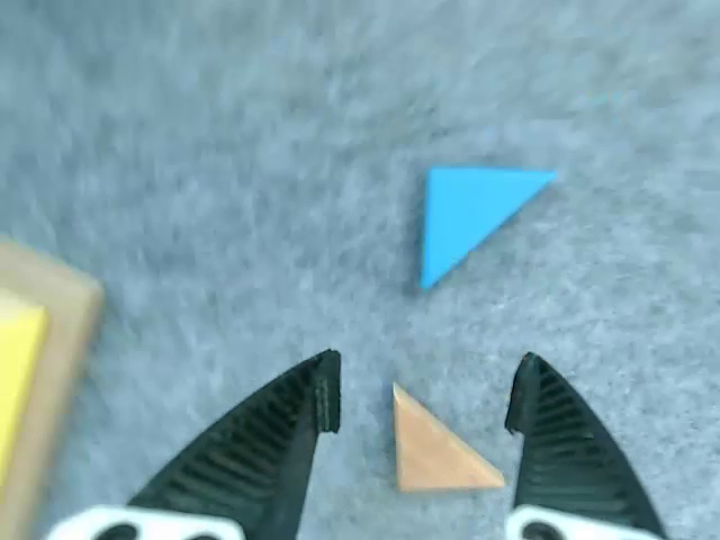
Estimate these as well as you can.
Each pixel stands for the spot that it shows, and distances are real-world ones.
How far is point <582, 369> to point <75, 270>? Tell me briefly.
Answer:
Approximately 160 mm.
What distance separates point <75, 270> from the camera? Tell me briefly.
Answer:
About 156 mm.
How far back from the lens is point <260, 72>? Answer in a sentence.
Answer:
Point <260, 72> sits about 140 mm away.
